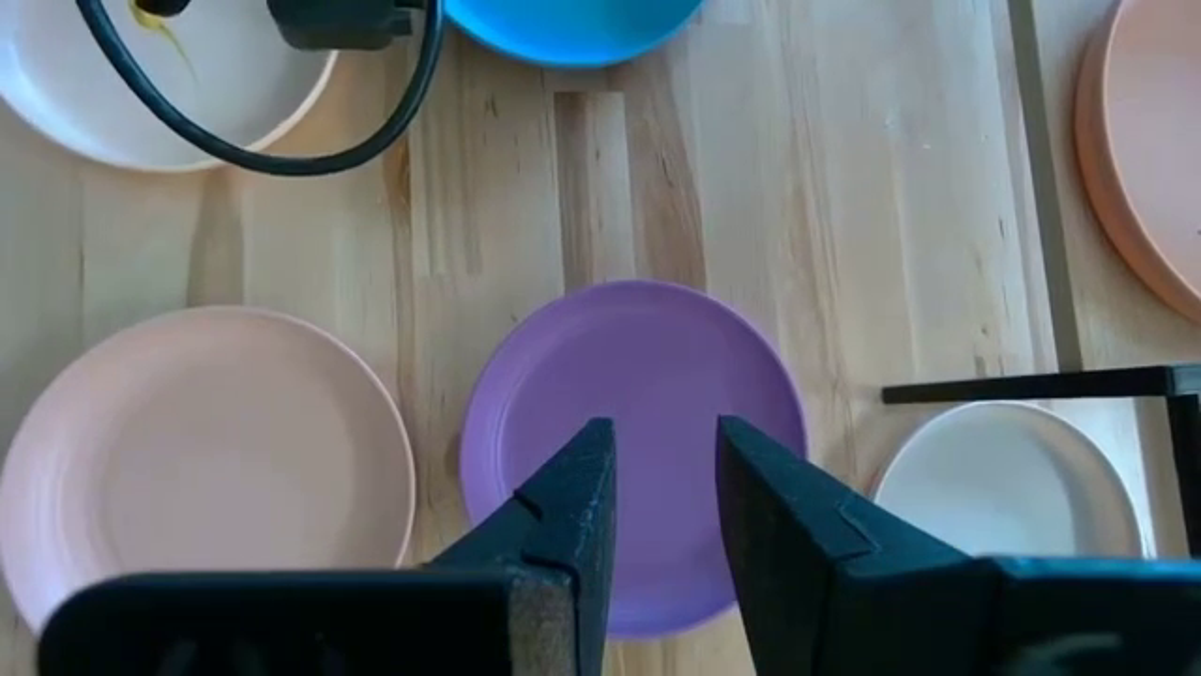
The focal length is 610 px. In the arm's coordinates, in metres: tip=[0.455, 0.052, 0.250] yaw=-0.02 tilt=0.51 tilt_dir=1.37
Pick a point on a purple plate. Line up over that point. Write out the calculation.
Purple plate: at (635, 423)
Spot straight below the gripper: (585, 431)
Offset right in the image ≈ 0.030 m
Offset up in the image ≈ 0.005 m
Image right, in the arm's axes = (cos(yaw), sin(yaw)) = (cos(-0.02), sin(-0.02)) = (1.000, -0.020)
Image up, in the arm's axes = (-sin(yaw), cos(yaw)) = (0.020, 1.000)
Move = offset right × image right + offset up × image up = 0.030 × (1.000, -0.020) + 0.005 × (0.020, 1.000) = (0.030, 0.004) m
Goal = tip + move = (0.455, 0.052) + (0.030, 0.004) = (0.485, 0.056) m
Length of the move = √(0.030² + 0.004²) = 0.030 m
Lined up before moving (within 0.02 m)? 0.030 ≥ 0.02, so no
